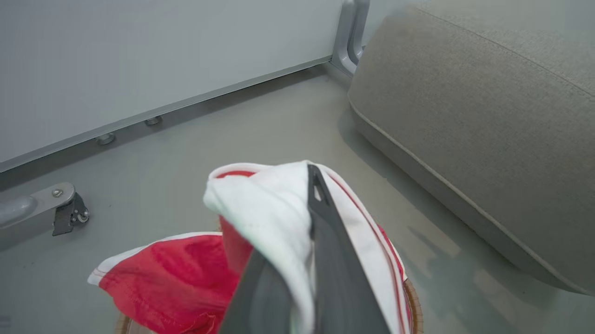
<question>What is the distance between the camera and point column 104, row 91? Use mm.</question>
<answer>401 mm from the camera.</answer>
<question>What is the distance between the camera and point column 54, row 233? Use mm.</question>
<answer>339 mm from the camera.</answer>
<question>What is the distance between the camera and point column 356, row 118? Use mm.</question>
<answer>510 mm from the camera.</answer>
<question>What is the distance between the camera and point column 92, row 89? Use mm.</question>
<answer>387 mm from the camera.</answer>
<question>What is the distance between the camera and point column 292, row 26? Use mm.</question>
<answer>554 mm from the camera.</answer>
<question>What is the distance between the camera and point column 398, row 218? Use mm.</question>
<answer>474 mm from the camera.</answer>
